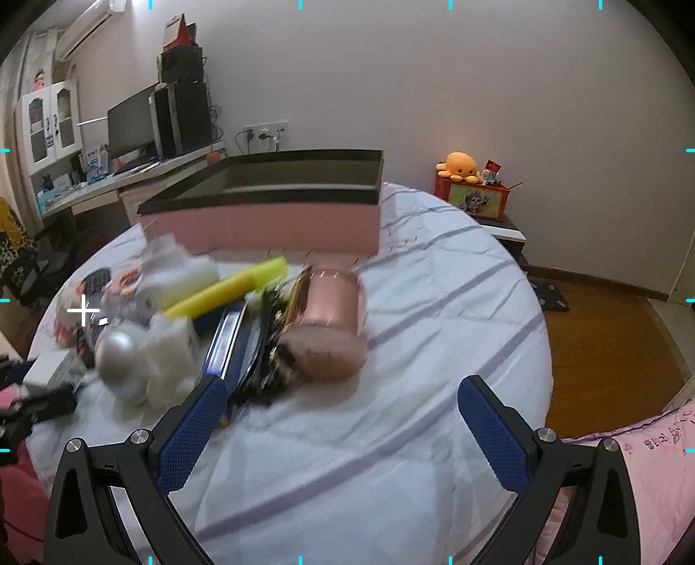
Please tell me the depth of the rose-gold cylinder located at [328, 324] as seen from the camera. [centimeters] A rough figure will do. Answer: 12
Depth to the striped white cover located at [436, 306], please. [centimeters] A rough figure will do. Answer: 19
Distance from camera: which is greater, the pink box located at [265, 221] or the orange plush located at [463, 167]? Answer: orange plush
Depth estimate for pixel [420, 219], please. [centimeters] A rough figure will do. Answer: 31
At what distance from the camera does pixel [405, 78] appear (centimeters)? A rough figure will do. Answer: 101
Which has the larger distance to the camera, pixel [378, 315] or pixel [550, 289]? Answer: pixel [550, 289]
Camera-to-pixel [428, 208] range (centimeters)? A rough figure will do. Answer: 34
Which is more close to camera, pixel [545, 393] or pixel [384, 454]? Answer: pixel [384, 454]
